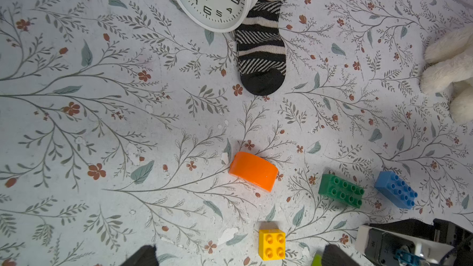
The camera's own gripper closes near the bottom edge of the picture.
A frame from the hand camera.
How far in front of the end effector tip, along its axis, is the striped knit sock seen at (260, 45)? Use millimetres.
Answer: 250 mm
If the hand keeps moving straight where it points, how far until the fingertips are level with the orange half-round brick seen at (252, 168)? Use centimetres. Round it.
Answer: 13 cm
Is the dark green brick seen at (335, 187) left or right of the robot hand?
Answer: Right
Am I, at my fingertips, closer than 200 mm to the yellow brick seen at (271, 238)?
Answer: Yep
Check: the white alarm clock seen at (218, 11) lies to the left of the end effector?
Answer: Yep
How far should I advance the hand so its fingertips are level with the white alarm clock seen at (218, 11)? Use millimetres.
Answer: 227 mm
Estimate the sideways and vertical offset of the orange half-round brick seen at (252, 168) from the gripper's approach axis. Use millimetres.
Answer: Right 10 mm; down 30 mm
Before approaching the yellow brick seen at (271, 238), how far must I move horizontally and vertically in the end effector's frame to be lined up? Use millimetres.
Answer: Right 36 mm; down 113 mm
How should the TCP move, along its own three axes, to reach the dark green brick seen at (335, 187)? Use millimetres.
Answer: Right 139 mm; down 78 mm; forward 159 mm
